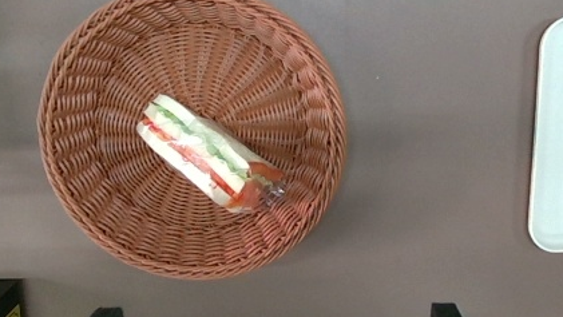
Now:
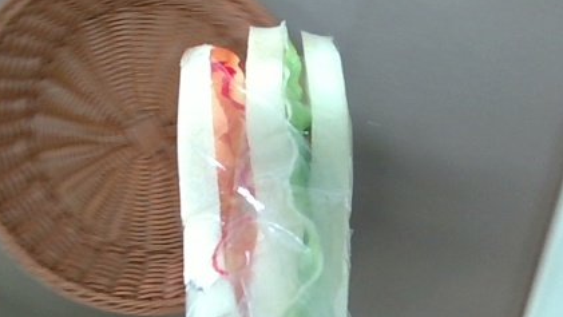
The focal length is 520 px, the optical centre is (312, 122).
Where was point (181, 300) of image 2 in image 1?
[262, 255]
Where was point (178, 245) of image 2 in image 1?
[242, 216]
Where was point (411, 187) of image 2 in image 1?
[419, 121]
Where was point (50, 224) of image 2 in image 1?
[136, 225]
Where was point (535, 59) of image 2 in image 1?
out of view
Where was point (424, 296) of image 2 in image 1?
[449, 205]
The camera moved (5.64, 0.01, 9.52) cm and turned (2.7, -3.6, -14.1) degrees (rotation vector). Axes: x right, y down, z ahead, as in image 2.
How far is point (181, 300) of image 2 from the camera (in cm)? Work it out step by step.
Match in image 1: (262, 255)
Lens distortion: small
Without the rotation = (262, 255) rotated by (-2.7, 3.6, 14.1) degrees = (260, 268)
Shift in x = 260 - 181 = 79 px
Pixels from centre = 260 - 312 = -52 px
Depth = (focal length × move right - pixels from centre × move ahead) / shift = (520 × 5.64 - (-52) × 9.52) / 79 = (2932.8 - (-495.04)) / 79 = 3427.84 / 79 = 43.4 cm
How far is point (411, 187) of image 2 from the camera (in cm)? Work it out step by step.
Match in image 1: (419, 121)
Lens distortion: small
Without the rotation = (419, 121) rotated by (-2.7, 3.6, 14.1) degrees = (447, 176)
Shift in x = 447 - 411 = 36 px
Pixels from centre = 447 - 312 = 135 px
Depth = (focal length × move right - pixels from centre × move ahead) / shift = (520 × 5.64 - 135 × 9.52) / 36 = (2932.8 - 1285.2) / 36 = 1647.6 / 36 = 45.8 cm
